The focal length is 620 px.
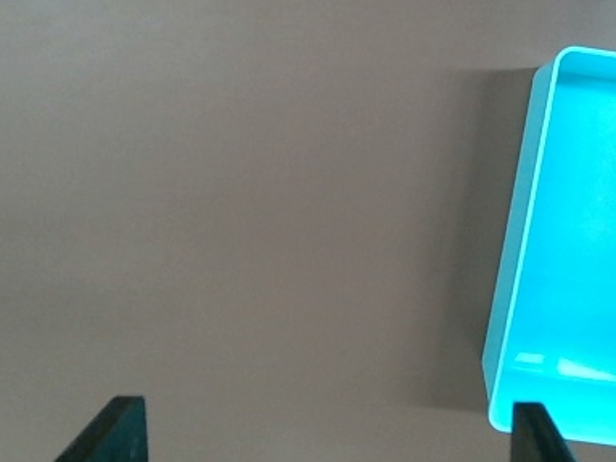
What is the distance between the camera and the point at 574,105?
21.55 inches

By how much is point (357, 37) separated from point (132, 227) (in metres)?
0.282

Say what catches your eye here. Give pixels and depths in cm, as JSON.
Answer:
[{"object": "blue box", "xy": [509, 284], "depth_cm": 51.5}]

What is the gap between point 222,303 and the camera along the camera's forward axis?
62.9 cm

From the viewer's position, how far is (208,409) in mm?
654

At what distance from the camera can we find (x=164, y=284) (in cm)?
63.1

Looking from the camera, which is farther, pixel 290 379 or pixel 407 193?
pixel 290 379

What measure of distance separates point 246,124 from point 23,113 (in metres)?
0.213

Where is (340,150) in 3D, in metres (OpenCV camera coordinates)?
(0.031, -0.076, 0.585)

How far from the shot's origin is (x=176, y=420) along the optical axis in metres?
0.660

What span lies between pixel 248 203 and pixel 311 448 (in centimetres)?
25.8

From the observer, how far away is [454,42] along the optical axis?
21.74 inches

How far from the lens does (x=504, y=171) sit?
0.572 metres

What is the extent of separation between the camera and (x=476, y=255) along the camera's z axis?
59.1 cm

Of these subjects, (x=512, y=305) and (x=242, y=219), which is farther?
(x=242, y=219)

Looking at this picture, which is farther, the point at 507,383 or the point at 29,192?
the point at 29,192

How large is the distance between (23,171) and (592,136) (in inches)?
21.34

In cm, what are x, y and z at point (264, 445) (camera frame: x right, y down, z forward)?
(-4.2, 21.7, 65.6)
